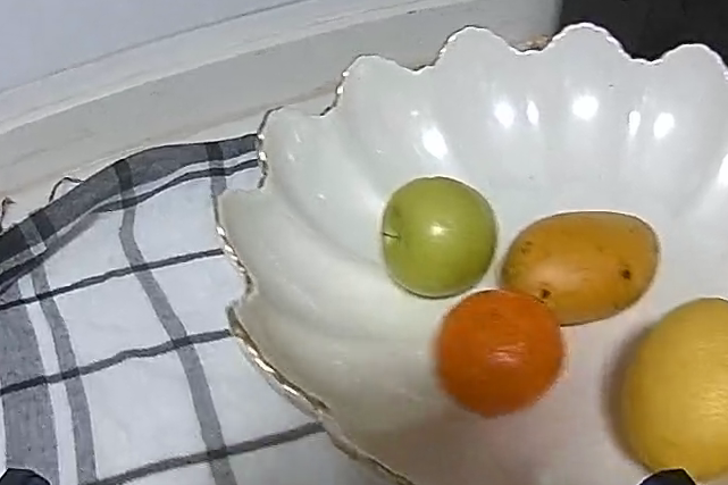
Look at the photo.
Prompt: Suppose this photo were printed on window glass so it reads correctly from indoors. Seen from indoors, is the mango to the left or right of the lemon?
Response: Left

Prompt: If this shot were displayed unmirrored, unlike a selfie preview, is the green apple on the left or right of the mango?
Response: Left

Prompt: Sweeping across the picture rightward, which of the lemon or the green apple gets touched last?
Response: The lemon

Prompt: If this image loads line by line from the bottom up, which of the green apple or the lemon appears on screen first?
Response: The lemon

